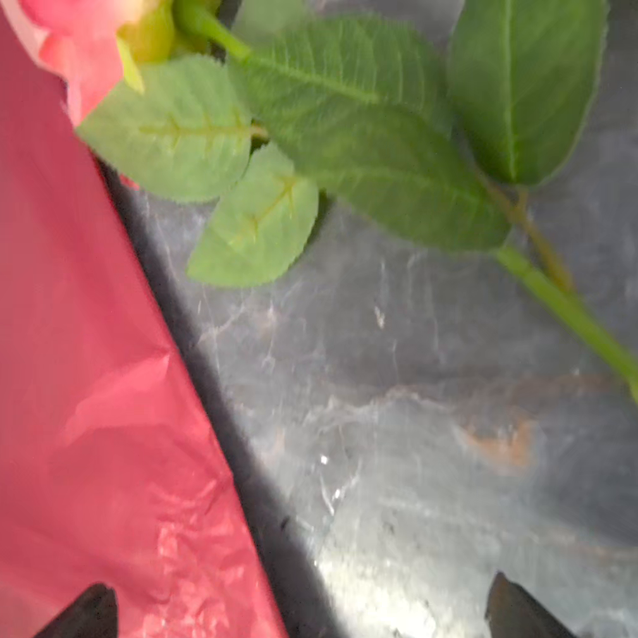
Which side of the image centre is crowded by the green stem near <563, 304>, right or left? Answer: right
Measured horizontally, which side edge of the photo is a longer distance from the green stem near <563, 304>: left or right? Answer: left
